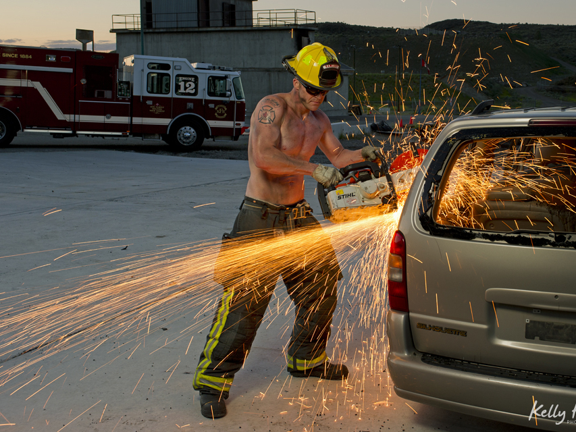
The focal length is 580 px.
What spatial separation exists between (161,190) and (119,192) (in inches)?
26.7

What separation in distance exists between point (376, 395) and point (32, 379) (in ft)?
6.07

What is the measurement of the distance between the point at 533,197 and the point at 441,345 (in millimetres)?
1433

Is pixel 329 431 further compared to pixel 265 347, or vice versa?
pixel 265 347

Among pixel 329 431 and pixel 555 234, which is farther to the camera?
pixel 329 431

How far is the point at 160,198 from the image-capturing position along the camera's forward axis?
8.99 metres

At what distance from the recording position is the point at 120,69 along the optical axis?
57.8 ft

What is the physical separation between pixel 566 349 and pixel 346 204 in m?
1.33

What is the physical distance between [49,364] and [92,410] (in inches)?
25.5

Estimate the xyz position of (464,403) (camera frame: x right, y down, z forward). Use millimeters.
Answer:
(716, 761, 2348)

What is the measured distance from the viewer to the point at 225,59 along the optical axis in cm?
4121

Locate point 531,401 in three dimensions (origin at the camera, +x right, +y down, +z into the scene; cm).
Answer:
(93, 71, 221)

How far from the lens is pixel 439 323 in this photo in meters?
2.45

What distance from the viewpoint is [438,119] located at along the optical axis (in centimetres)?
557

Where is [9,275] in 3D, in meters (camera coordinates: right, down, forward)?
(-2.32, 0.50, 4.88)

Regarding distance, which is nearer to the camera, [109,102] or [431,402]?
[431,402]

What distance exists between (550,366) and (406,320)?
59 cm

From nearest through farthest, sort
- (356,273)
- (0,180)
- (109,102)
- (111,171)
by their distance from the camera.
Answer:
1. (356,273)
2. (0,180)
3. (111,171)
4. (109,102)

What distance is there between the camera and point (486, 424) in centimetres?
279

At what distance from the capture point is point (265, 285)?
3.10 m

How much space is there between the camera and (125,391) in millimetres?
3043

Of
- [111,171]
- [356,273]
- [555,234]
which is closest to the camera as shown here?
[555,234]

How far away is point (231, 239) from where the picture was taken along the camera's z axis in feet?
10.2
